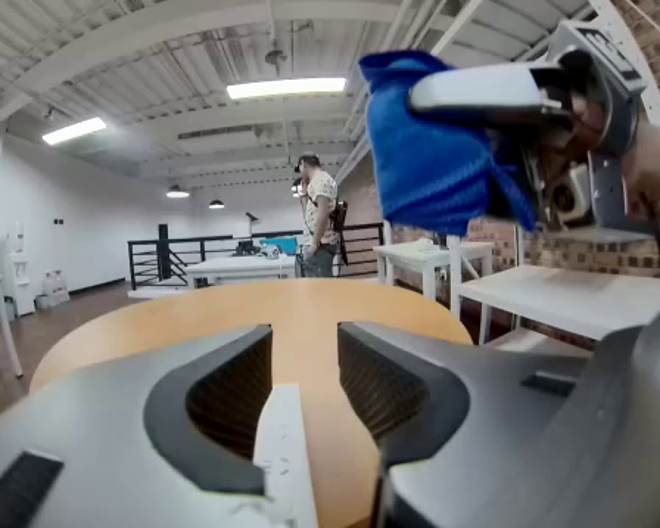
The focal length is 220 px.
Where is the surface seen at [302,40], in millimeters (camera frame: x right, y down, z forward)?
(-197, -2182, 1505)

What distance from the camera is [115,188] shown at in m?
2.918

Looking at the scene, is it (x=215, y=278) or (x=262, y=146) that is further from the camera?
(x=262, y=146)

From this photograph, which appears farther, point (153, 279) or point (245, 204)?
point (245, 204)

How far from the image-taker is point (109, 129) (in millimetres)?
2060

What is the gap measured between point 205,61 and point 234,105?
87.5 centimetres

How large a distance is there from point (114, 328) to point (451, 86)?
778mm

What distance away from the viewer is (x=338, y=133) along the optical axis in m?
3.512

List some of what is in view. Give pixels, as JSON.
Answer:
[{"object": "power strip", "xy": [286, 454]}]

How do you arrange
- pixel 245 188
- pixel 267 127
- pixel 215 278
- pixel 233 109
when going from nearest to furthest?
pixel 215 278 → pixel 233 109 → pixel 267 127 → pixel 245 188

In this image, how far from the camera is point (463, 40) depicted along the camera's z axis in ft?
2.306

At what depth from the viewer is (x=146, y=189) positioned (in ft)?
12.060

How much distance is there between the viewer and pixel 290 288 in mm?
899

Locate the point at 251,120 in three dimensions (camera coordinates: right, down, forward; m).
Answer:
(-1.062, -1.968, 2.514)

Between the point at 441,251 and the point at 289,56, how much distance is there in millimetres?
2424

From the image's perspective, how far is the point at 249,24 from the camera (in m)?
1.189

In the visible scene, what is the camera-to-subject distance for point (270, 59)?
4.266 ft

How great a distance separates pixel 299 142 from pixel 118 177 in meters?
3.728
